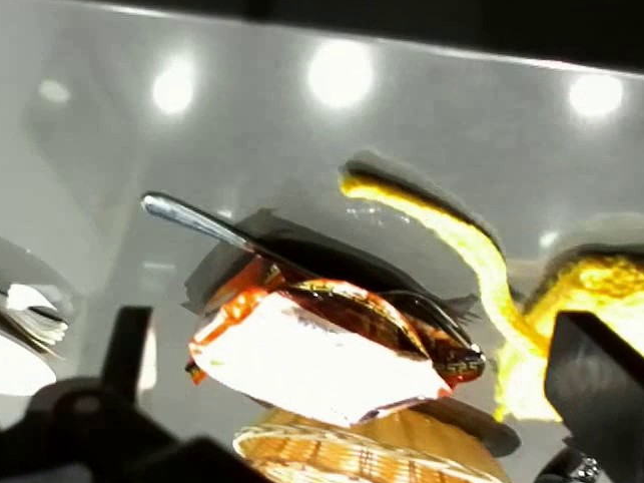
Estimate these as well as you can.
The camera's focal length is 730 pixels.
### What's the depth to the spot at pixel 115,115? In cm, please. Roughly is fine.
Approx. 32 cm

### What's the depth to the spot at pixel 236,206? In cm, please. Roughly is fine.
Approx. 37 cm

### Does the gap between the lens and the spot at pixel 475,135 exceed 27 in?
No

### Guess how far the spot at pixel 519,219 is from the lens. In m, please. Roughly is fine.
Approx. 0.33 m

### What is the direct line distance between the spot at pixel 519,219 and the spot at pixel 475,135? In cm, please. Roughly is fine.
Approx. 6 cm

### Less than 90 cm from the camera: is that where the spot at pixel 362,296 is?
Yes

